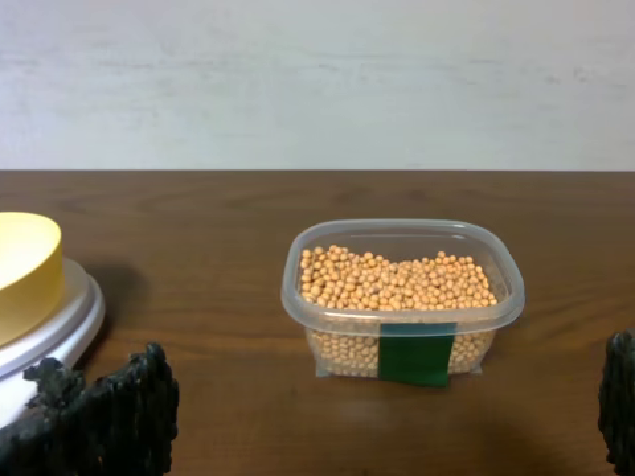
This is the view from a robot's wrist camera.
the green label seen at (x=413, y=356) lateral offset from jaws: 2.1 cm to the right
viewer distance to the green label seen at (x=413, y=356): 27.2 cm
